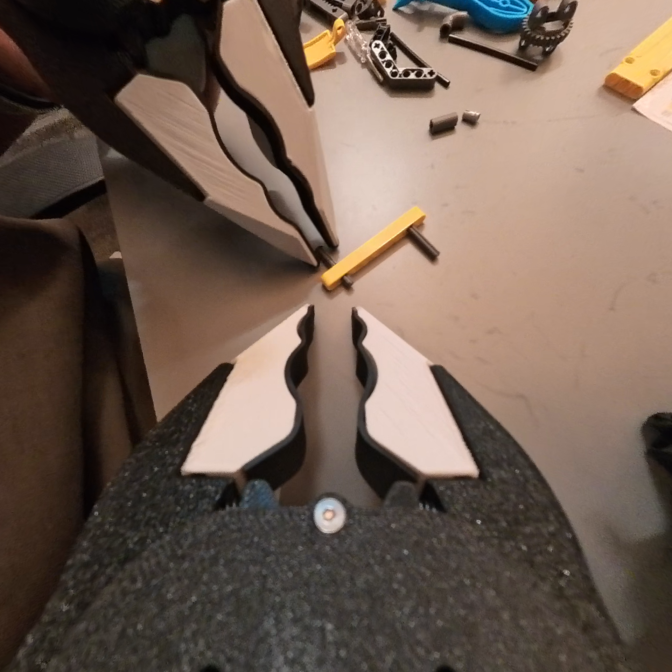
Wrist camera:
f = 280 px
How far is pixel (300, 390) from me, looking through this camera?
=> Close to 6.0in.
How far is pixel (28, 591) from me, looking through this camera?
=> Close to 3.8in.
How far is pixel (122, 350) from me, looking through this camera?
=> Close to 6.7in.
